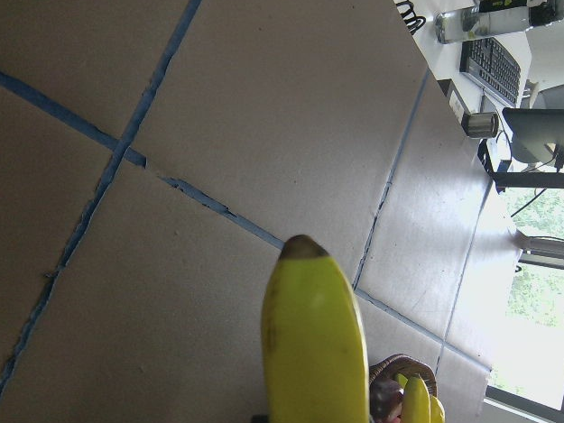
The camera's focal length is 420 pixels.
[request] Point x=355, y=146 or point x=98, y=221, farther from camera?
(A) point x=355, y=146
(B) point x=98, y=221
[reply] A
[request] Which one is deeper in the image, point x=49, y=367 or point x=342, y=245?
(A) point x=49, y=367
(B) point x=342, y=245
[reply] B
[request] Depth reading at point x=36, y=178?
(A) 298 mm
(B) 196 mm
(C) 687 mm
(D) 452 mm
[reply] A
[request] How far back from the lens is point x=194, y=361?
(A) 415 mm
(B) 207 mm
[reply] A
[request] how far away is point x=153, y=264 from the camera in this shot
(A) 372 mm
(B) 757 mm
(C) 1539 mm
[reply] A
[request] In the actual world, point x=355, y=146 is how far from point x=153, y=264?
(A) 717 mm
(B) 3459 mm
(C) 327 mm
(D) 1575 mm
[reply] C
